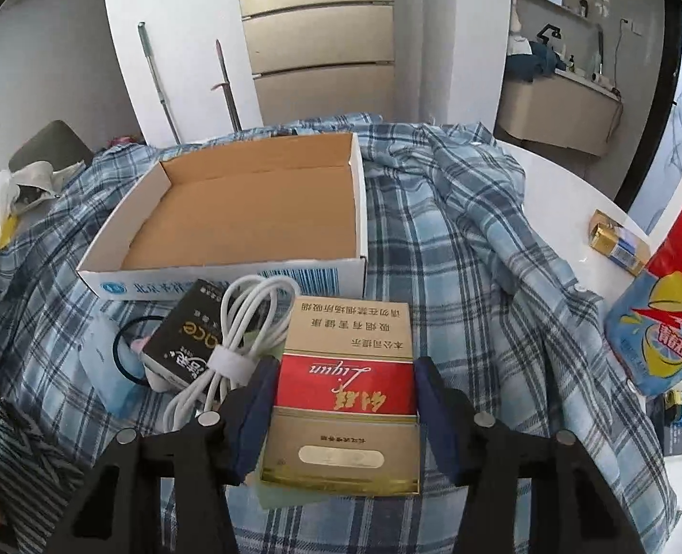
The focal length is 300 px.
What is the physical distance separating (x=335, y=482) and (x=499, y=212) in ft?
0.648

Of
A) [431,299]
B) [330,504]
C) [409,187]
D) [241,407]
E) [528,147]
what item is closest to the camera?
[241,407]

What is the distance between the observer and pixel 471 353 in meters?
0.166

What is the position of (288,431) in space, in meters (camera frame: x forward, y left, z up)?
(0.097, 0.020, -0.057)

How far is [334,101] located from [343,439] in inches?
45.28

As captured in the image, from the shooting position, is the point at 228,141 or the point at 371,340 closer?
the point at 371,340

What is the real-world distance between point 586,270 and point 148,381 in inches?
14.03

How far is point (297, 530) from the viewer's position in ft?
0.351

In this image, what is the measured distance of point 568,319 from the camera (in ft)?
0.430

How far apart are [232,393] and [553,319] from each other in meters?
0.159

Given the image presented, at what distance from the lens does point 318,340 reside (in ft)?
0.410

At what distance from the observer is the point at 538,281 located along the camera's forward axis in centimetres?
14.9

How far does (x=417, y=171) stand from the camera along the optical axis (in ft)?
0.937

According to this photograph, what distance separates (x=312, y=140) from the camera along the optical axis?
0.950 ft

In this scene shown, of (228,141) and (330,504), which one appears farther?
(228,141)

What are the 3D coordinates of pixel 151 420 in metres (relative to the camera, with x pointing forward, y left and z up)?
(0.145, 0.124, -0.092)

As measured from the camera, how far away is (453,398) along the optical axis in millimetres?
86

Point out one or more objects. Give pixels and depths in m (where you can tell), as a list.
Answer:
- ice tea bottle (670,292)
- gold pack (617,244)
- black packet (191,335): 0.144 m
- coiled white cable (243,335)
- black hair tie (128,350)
- shirt (464,278): 0.201 m
